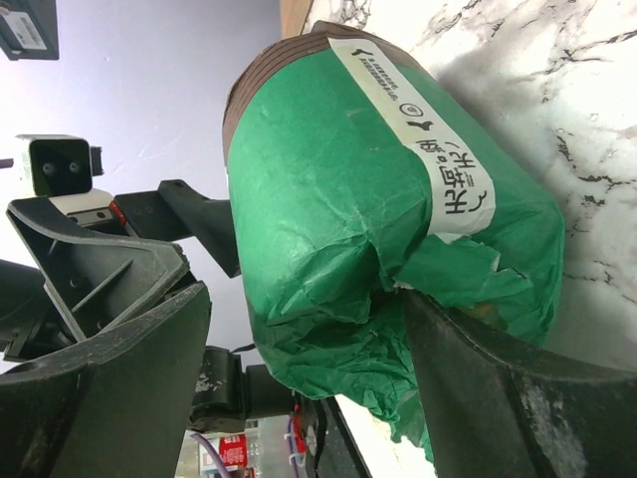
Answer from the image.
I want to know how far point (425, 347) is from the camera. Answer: 0.118 m.
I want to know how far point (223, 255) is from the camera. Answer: 0.296 m.
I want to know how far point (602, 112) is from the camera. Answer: 0.117 m.
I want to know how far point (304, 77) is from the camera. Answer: 0.144 m.
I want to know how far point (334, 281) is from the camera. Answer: 0.107 m.
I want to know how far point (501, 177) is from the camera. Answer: 0.111 m.
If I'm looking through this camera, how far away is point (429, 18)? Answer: 0.206 m.
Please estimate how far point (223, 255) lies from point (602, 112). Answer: 0.244 m.
